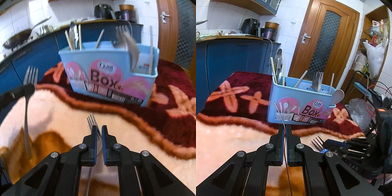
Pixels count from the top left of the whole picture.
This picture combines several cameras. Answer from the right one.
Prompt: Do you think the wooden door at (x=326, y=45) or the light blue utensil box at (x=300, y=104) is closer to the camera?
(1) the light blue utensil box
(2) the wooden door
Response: 1

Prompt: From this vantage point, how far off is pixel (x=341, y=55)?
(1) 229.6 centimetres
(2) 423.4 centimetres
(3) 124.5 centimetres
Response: 3

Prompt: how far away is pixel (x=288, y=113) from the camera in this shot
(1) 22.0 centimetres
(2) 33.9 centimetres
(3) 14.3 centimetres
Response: 1

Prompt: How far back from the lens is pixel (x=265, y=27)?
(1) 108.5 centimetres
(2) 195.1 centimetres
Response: 1

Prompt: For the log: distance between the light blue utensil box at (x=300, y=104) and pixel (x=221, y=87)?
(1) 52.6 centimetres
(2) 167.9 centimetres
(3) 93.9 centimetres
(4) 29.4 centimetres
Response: 4

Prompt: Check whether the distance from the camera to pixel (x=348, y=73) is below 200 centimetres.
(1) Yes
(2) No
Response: 1

